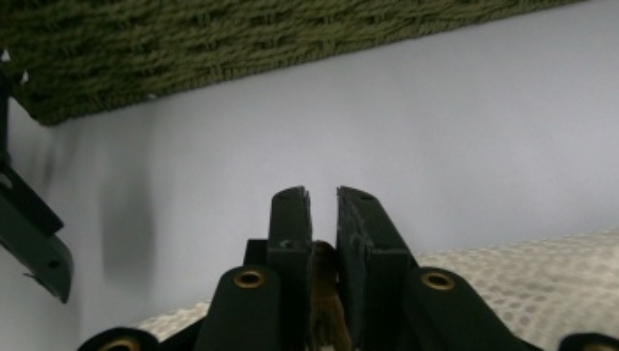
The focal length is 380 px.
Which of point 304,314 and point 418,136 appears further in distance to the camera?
point 418,136

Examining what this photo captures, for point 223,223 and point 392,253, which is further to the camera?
point 223,223

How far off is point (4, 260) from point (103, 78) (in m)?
0.085

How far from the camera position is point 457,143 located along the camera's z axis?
0.161m

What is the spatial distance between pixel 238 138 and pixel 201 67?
0.037m

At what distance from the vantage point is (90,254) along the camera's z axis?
142mm

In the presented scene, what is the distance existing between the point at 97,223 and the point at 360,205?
0.116 metres

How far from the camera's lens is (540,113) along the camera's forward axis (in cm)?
16.7

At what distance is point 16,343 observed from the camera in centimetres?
12.7

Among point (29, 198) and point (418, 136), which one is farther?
point (418, 136)

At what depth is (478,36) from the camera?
0.192m

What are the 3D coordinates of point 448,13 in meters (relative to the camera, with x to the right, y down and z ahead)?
(0.064, -0.075, 0.184)

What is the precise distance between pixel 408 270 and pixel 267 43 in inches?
5.10

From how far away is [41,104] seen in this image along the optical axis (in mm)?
165

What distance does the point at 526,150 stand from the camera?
158 millimetres

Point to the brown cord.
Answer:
(325, 332)

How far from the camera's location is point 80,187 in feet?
0.519

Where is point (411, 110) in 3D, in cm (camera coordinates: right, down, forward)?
(4.4, -2.8, 17.1)
